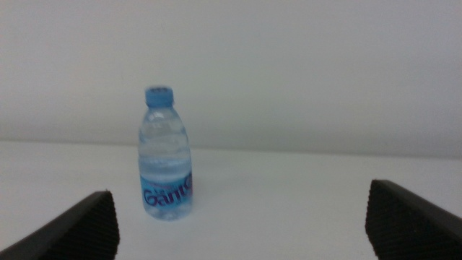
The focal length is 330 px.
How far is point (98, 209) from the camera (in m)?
0.107
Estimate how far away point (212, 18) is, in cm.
57.5
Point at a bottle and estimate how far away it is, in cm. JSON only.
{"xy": [164, 154], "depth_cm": 39.0}
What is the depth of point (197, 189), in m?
0.489
